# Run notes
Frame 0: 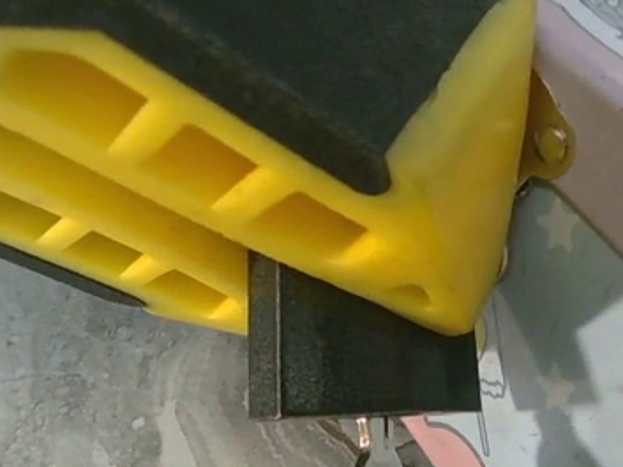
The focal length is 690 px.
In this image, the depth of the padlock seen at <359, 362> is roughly 7.8 cm.
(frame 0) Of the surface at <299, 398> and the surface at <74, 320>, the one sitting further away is the surface at <74, 320>.
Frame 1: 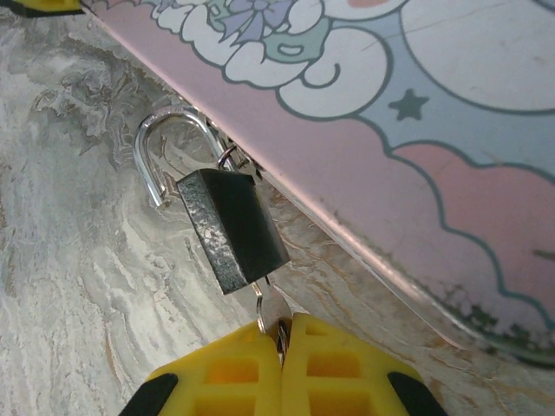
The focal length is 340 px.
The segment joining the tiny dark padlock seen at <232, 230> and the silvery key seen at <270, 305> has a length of 2.4 cm.
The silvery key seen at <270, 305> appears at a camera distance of 8.7 cm.
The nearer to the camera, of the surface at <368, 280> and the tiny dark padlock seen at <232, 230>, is the tiny dark padlock seen at <232, 230>.
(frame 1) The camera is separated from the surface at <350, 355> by 7.1 cm.
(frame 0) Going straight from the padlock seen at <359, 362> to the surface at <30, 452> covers 9.8 cm.
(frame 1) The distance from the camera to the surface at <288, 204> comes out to 14.2 cm.
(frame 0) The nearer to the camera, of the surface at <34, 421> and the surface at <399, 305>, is the surface at <399, 305>.
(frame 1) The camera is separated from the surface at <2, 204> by 22.6 cm.
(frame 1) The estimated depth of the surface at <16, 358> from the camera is 16.8 cm.
